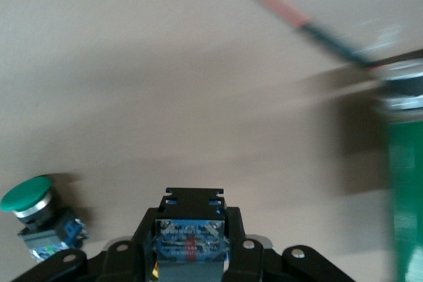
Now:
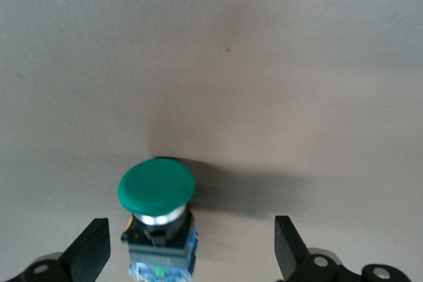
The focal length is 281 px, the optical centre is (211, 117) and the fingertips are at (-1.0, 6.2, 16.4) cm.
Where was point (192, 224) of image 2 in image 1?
[66, 214]
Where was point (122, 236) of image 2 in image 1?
[19, 233]
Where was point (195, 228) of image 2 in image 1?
[74, 218]
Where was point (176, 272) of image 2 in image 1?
[58, 247]
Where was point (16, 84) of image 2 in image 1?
out of view
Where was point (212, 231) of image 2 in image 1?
[96, 219]
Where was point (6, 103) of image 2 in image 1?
out of view
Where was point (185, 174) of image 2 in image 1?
[41, 181]
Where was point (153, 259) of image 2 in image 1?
[39, 242]
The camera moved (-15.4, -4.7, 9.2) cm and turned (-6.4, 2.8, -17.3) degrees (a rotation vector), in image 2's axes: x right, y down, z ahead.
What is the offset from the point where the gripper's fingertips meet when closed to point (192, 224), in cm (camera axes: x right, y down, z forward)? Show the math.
In image 1: (66, 214)
Lens distortion: small
Corrected for the turn = (66, 214) rotated by (6.4, -2.8, 17.3) degrees = (34, 134)
Shift in x = 34 − 192 = -158 px
Pixels from centre = 34 − 211 = -177 px
Depth = (focal length × move right − pixels from centre × move ahead) ÷ shift = (281 × (-15.4) − (-177) × 9.2) ÷ (-158) = (-4327.4 − (-1628.4)) ÷ (-158) = -2699 ÷ (-158) = 17.1 cm
Right of the camera = (x − centre x) × depth ÷ focal length = (192 − 211) × 17.1 ÷ 281 = -1.2 cm
Down from the camera = (y − centre y) × depth ÷ focal length = (224 − 117) × 17.1 ÷ 281 = 6.5 cm
From the fingertips = (right, down, depth) − fingertips = (-1.2, 6.5, 17.1) − (-1.0, 6.2, 16.4) = (-0.2, 0.3, 0.7) cm
Between the fingers? maybe
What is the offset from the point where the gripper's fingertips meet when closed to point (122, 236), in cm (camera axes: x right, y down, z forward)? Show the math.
In image 1: (19, 233)
Lens distortion: small
Corrected for the turn = (19, 233) rotated by (6.4, -2.8, 17.3) degrees = (-18, 138)
Shift in x = -18 − 122 = -140 px
Pixels from centre = -18 − 211 = -229 px
Depth = (focal length × move right − pixels from centre × move ahead) ÷ shift = (281 × (-15.4) − (-229) × 9.2) ÷ (-140) = (-4327.4 − (-2106.8)) ÷ (-140) = -2220.6 ÷ (-140) = 15.9 cm
Right of the camera = (x − centre x) × depth ÷ focal length = (122 − 211) × 15.9 ÷ 281 = -5.0 cm
Down from the camera = (y − centre y) × depth ÷ focal length = (236 − 117) × 15.9 ÷ 281 = 6.7 cm
From the fingertips = (right, down, depth) − fingertips = (-5.0, 6.7, 15.9) − (-1.0, 6.2, 16.4) = (-4.0, 0.5, -0.5) cm
Between the fingers? maybe
